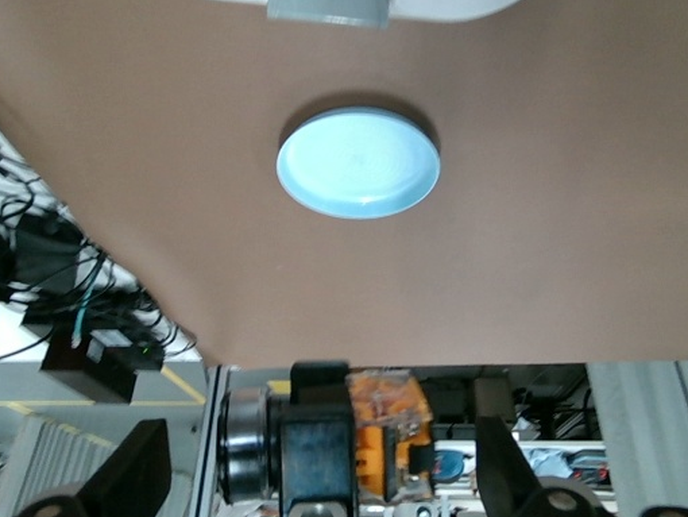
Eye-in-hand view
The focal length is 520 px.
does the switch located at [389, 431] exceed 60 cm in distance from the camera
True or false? False
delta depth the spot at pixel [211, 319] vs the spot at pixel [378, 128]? 49.8 cm more distance.
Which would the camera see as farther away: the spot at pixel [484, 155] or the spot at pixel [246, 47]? The farther one is the spot at pixel [484, 155].
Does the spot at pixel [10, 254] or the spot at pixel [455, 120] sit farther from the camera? The spot at pixel [10, 254] is more distant.
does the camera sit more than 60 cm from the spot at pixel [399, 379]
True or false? False
